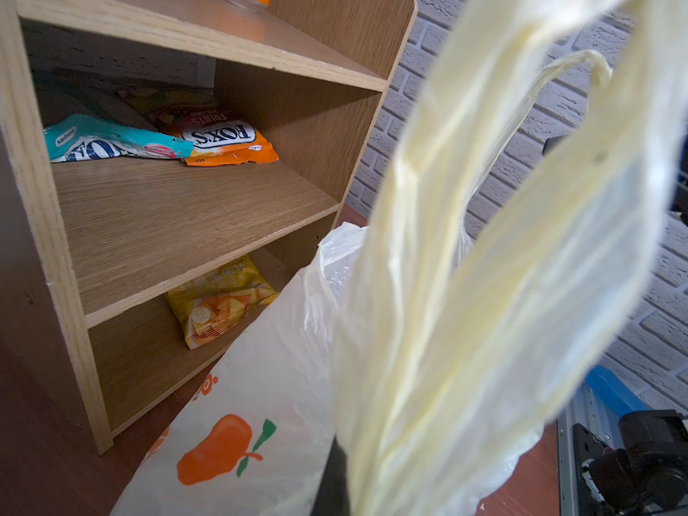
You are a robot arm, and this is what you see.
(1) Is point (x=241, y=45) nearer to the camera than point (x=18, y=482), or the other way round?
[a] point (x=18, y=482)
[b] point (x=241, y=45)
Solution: b
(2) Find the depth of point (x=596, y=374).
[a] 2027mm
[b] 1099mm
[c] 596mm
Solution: c
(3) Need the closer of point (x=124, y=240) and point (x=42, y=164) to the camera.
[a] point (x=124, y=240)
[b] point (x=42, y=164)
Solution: b
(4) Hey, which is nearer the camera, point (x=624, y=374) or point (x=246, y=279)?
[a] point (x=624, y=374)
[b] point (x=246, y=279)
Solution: b
